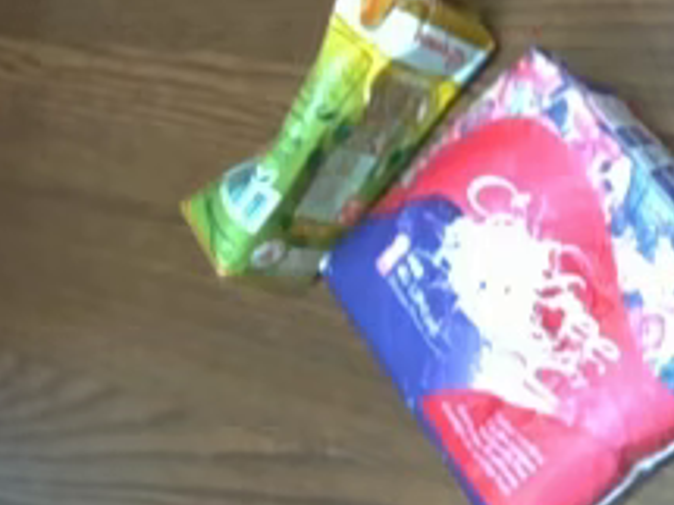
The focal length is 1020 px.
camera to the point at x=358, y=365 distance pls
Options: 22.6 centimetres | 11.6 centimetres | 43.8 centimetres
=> 43.8 centimetres
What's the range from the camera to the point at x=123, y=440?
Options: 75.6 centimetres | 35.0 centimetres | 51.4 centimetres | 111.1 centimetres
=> 51.4 centimetres
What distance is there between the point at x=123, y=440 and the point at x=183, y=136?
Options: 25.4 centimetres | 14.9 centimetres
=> 14.9 centimetres
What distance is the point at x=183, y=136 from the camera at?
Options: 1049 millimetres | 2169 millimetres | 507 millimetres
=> 507 millimetres
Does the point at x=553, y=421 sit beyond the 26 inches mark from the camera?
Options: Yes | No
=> No
